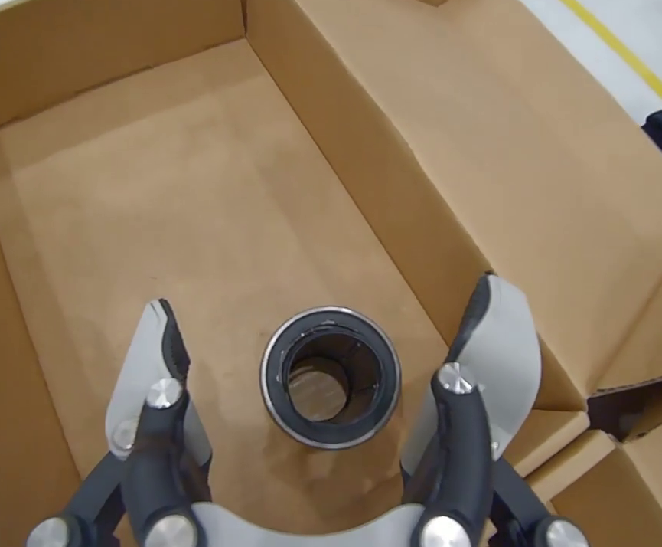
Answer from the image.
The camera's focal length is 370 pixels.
In this image, is pixel <173, 130> over 20 cm away from the camera?
A: No
B: Yes
Answer:
B
Pixel <207, 519> to pixel <163, 128>, how far?
A: 24.6 cm
B: 38.4 cm
Answer:
A
For this image, determine the depth of pixel <207, 519>.
A: 4.0 cm
B: 5.9 cm
Answer:
B
I need to know: is pixel <562, 385> over 7.5 cm from the camera?
A: Yes
B: No
Answer:
A
